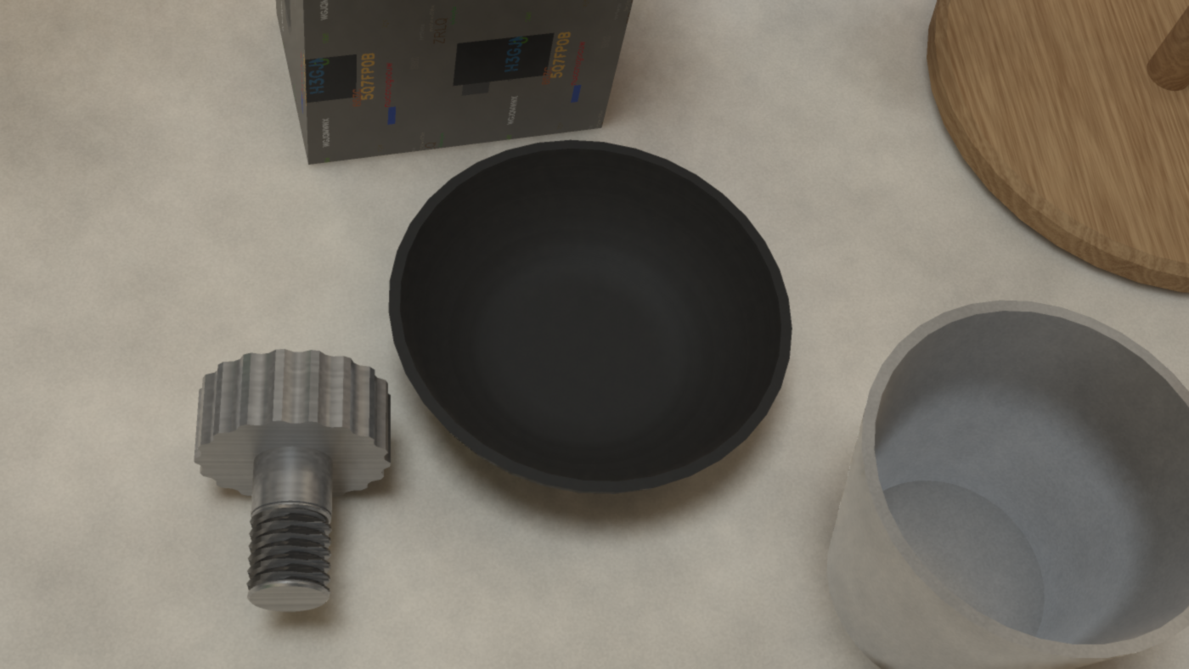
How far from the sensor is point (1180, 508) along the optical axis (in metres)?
0.363

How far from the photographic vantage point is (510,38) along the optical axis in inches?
16.52

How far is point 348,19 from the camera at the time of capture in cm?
39.5

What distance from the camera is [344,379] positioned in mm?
365

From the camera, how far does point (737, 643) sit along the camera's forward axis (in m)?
0.393

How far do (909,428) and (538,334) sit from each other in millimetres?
106

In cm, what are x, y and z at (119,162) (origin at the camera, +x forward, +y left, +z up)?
(43.8, 13.9, 5.0)

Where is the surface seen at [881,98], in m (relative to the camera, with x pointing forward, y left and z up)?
(0.493, -0.094, 0.078)

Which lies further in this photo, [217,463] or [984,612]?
[984,612]

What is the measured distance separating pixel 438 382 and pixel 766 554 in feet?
0.328

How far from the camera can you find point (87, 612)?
37.3 cm

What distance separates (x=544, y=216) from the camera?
0.436 meters

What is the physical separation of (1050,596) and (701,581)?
3.74 inches

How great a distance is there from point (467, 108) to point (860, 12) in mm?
151

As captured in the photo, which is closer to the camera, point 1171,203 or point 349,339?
point 349,339

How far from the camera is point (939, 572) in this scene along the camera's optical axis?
407 millimetres

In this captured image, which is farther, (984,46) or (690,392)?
(984,46)
